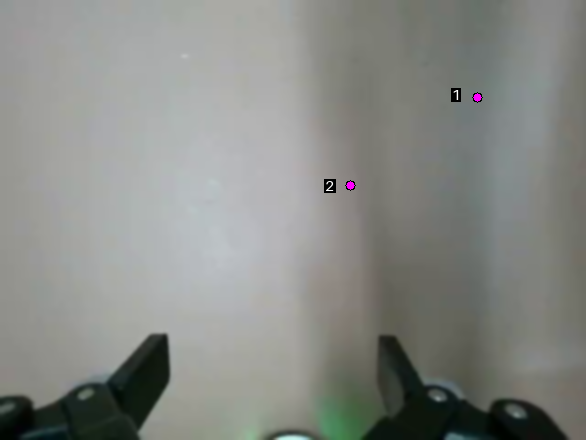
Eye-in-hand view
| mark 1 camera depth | 50.9 cm |
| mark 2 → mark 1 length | 22.0 cm |
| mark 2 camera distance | 54.3 cm |
